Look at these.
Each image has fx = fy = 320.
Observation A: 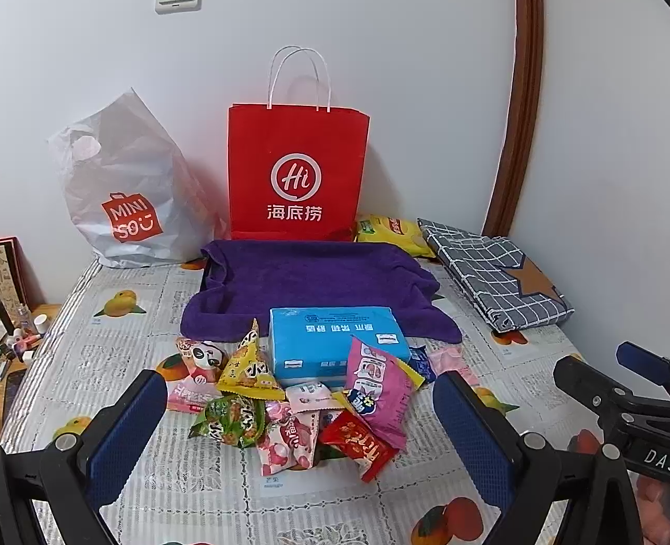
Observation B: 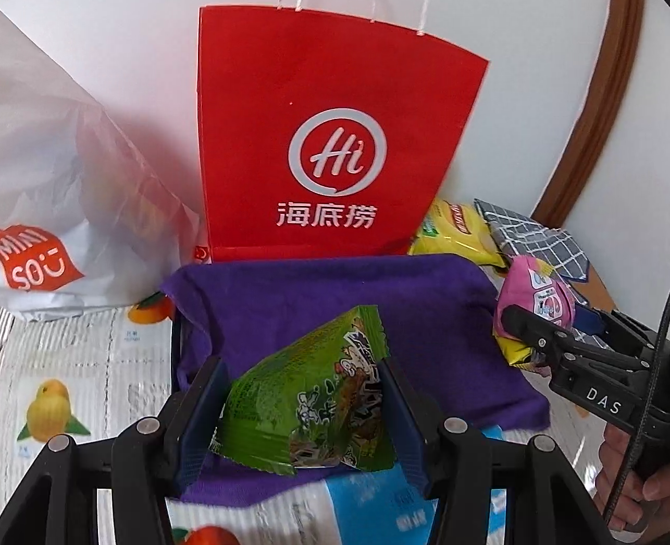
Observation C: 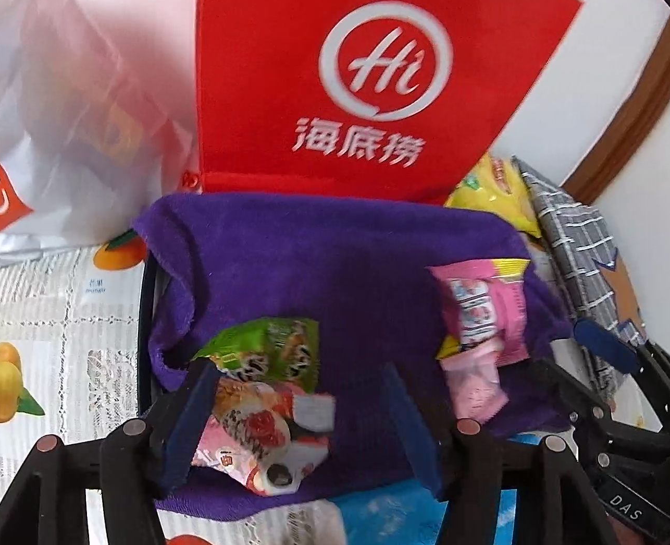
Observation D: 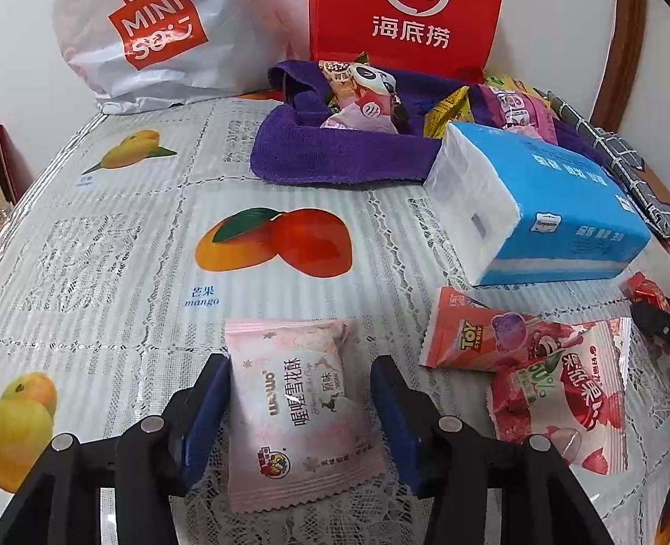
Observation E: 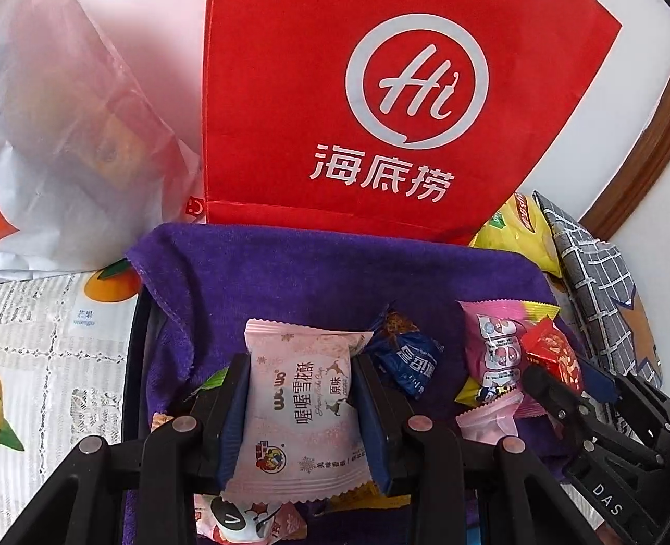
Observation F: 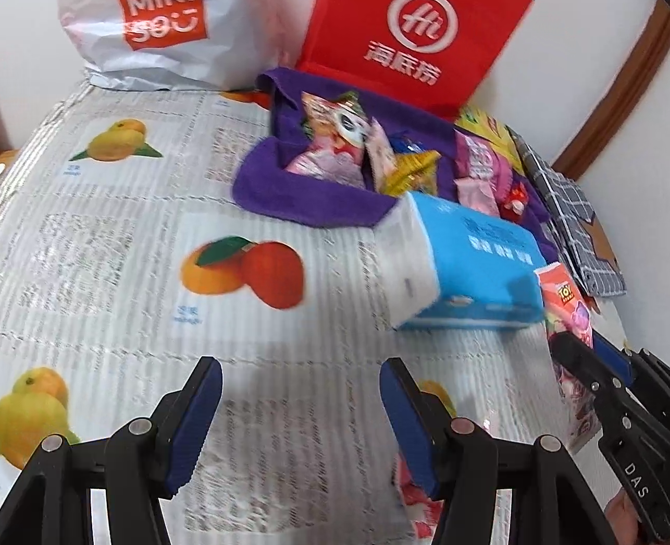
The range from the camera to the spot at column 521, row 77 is 46 cm.
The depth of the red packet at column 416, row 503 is 15 cm.
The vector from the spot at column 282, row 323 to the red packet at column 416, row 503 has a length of 14 cm.
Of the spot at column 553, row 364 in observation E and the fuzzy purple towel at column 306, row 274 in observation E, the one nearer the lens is the spot at column 553, row 364 in observation E.
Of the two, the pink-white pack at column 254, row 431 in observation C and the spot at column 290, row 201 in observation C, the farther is the spot at column 290, row 201 in observation C.
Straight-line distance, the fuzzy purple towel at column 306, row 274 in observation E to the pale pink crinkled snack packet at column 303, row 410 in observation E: 13 cm.
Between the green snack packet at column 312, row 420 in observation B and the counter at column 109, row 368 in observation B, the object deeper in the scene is the counter.
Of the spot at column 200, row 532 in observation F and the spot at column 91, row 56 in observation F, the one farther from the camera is the spot at column 91, row 56 in observation F.
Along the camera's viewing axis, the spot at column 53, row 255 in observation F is 15 cm out.
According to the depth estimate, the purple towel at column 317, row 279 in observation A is 54 cm from the camera.
